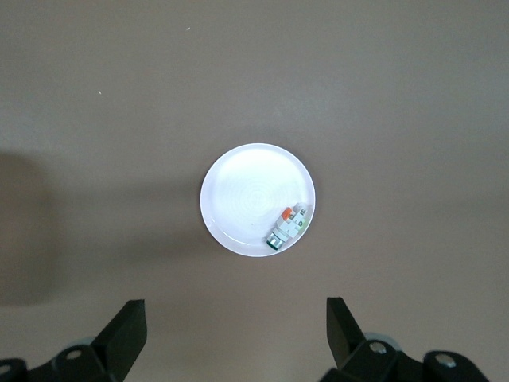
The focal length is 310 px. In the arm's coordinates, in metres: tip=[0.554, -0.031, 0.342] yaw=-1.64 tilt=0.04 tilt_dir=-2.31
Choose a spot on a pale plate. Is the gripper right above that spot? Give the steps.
Pale plate: pixel (257, 181)
Spot straight below the gripper: (241, 199)
Offset right in the picture ≈ 0.026 m
Offset up in the picture ≈ 0.030 m
Picture right, in the arm's axes = (cos(yaw), sin(yaw)) = (cos(-1.64), sin(-1.64)) = (-0.069, -0.998)
Picture up, in the arm's axes = (-sin(yaw), cos(yaw)) = (0.998, -0.069)
Move = offset right × picture right + offset up × picture up = 0.026 × (-0.069, -0.998) + 0.030 × (0.998, -0.069) = (0.028, -0.028) m
Target = tip + move = (0.554, -0.031) + (0.028, -0.028) = (0.582, -0.059) m
Length of the move = √(0.028² + (-0.028)²) = 0.040 m
Lined up (within 0.02 m)? 0.040 ≥ 0.02, so no
